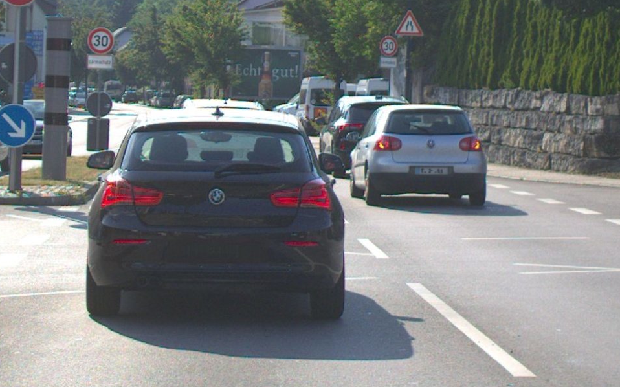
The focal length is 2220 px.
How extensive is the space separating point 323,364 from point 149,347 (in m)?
1.28

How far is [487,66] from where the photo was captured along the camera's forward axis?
61252 millimetres

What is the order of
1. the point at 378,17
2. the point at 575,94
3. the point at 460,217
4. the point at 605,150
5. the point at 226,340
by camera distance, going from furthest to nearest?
the point at 378,17 > the point at 575,94 > the point at 605,150 > the point at 460,217 > the point at 226,340

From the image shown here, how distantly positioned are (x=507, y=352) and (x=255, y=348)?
1512mm

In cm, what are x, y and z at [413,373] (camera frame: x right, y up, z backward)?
(57, -98, -1225)

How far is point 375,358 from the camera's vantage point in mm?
13035

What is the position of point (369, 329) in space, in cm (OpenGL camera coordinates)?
(38, -88, -1450)

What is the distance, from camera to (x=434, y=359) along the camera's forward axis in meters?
13.0

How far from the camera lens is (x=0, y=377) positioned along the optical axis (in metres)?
11.8

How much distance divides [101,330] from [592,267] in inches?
299

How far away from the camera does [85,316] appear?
590 inches

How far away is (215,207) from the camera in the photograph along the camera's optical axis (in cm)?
1412

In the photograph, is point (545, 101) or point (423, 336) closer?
point (423, 336)

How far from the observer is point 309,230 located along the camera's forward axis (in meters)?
14.3

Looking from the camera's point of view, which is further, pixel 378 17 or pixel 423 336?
pixel 378 17

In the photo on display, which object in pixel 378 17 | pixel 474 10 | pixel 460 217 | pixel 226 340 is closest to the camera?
pixel 226 340

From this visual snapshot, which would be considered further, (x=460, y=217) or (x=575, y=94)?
(x=575, y=94)

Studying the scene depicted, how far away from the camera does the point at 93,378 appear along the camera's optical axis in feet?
39.2

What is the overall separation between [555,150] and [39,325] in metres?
37.6

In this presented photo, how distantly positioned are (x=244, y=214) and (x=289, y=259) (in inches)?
16.4

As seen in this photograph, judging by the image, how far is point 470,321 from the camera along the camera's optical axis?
15.2 metres

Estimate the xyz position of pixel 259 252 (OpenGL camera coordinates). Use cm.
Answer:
(-32, -38, -1429)

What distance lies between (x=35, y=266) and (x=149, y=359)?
22.9 feet
